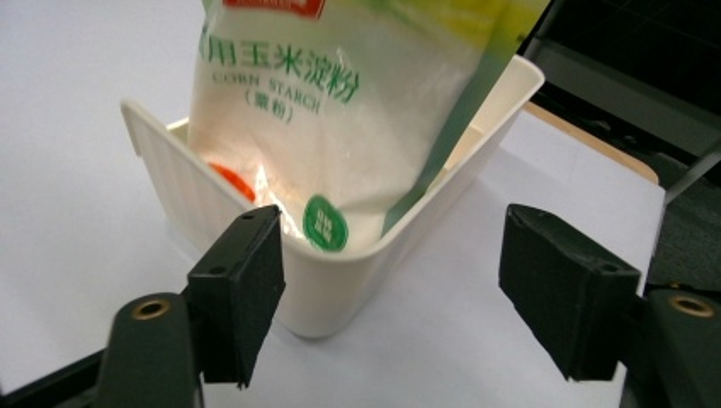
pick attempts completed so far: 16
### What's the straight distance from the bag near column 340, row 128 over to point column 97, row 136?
21.1 centimetres

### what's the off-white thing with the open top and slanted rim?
it's a plastic bin or storage container.

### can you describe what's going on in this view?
a plastic bag of white powder stands in an off-white open container on a white tabletop. two black gripper fingers reach in from the bottom corners, one on each side. the top right is dark, with part of a metal leg or frame showing past the table's edge.

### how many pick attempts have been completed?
16 pick attempts have been completed so far.

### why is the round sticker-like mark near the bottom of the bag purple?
it isn't purple, that round mark is green.

